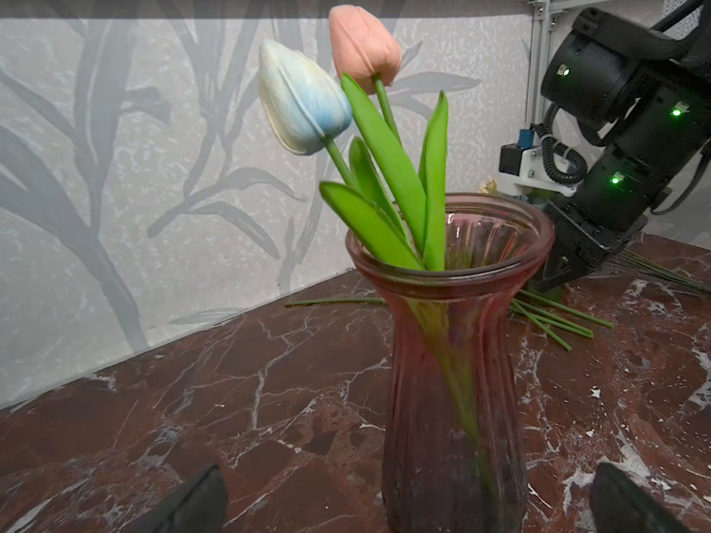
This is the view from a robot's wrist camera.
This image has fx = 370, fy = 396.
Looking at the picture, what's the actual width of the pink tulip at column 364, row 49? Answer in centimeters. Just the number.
4.0
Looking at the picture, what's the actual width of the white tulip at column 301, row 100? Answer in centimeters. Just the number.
3.1
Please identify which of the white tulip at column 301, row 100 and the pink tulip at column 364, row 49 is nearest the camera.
white tulip
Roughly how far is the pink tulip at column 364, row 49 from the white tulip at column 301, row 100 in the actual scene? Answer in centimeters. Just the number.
4.9
